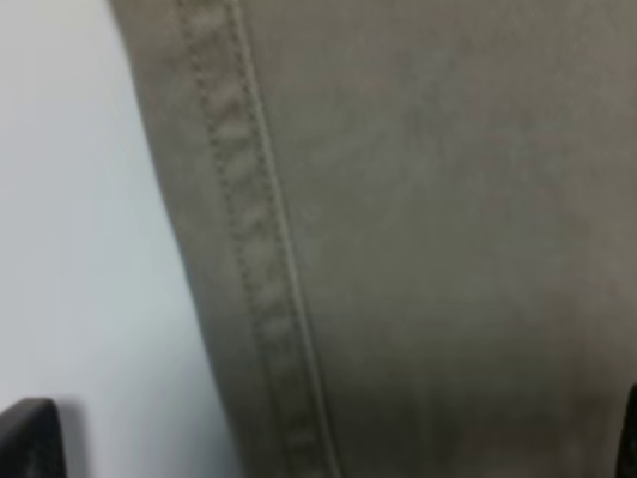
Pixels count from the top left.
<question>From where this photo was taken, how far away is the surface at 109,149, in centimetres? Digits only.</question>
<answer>12</answer>
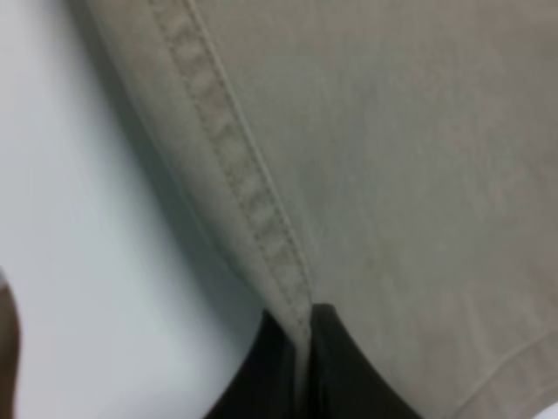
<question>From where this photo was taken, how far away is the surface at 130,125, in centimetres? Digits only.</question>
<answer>17</answer>
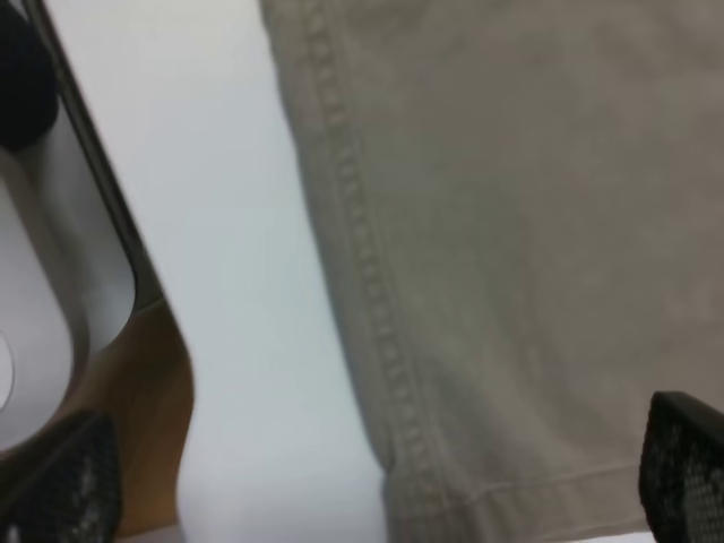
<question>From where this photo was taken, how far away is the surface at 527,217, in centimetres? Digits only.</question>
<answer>22</answer>
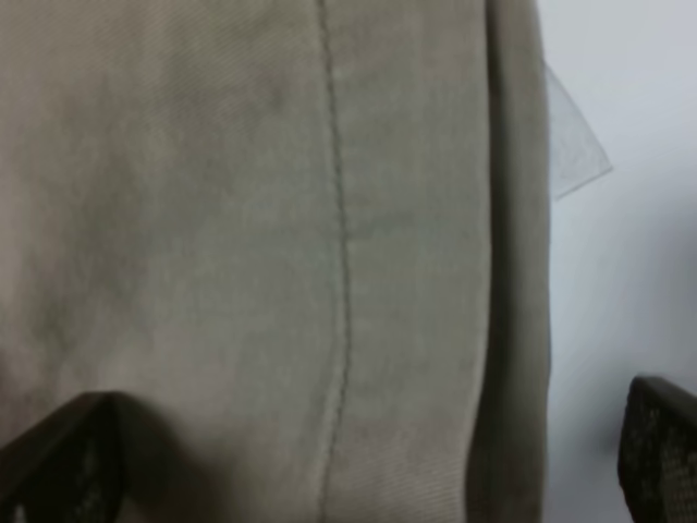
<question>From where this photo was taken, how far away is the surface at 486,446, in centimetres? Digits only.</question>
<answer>11</answer>
